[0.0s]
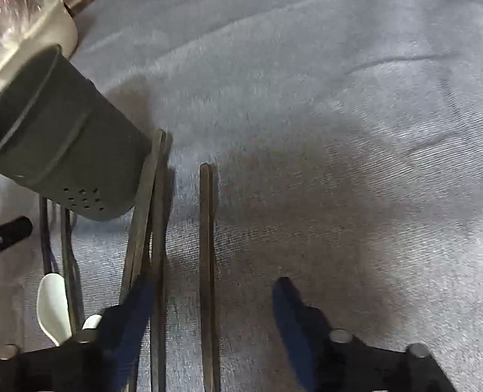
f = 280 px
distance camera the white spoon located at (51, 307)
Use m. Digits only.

0.157

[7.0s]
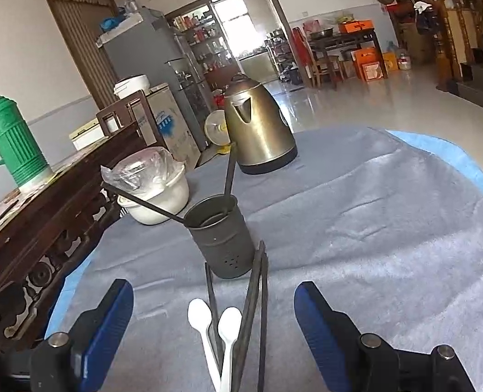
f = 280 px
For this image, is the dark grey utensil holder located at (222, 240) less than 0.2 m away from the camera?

No

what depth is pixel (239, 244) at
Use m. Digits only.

0.385

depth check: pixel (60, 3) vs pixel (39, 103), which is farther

pixel (60, 3)

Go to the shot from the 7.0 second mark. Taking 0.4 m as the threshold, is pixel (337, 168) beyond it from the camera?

Yes

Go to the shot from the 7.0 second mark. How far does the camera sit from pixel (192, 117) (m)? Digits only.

2.931

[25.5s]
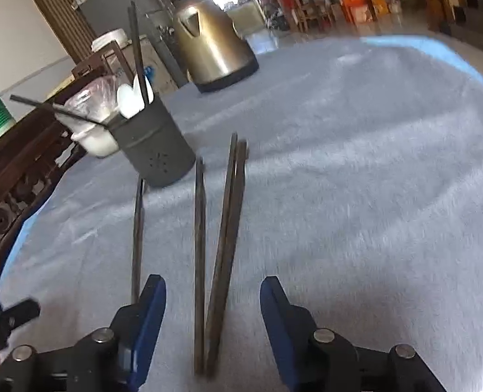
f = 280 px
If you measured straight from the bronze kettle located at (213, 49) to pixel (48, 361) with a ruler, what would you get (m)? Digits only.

0.590

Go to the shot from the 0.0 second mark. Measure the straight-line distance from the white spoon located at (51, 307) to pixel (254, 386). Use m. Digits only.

0.151

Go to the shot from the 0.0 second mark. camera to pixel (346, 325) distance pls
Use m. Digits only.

0.117

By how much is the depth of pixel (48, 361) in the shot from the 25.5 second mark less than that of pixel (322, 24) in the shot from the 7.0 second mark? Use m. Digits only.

3.682

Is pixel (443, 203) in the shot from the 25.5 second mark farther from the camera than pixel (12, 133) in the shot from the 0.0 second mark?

Yes

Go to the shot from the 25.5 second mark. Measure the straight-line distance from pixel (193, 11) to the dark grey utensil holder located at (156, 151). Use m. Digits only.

0.377

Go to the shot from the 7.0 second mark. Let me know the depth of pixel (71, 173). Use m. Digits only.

0.663

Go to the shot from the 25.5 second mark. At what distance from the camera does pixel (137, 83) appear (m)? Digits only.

0.302

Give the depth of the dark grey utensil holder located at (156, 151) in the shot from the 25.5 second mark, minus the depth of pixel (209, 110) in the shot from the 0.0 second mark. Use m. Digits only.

0.127

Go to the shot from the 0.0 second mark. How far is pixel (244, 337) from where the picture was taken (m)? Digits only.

0.126

